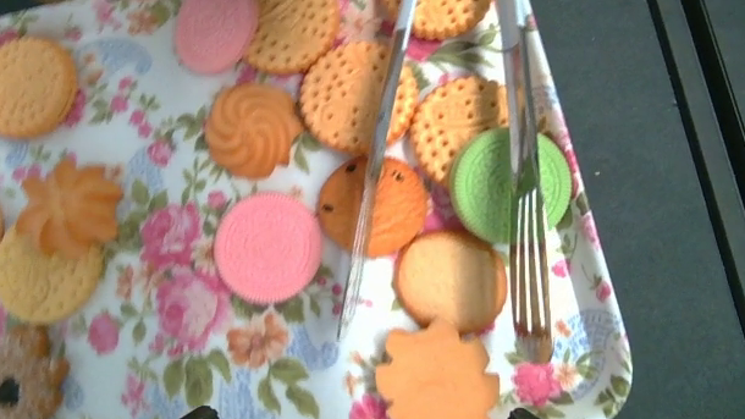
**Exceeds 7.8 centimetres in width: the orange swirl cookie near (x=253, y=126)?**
No

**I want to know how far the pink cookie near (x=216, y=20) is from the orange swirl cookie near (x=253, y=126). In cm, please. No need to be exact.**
My estimate is 5 centimetres.

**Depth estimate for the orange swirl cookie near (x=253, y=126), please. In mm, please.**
I'd estimate 216 millimetres.

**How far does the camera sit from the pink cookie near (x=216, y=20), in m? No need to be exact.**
It's about 0.23 metres away.

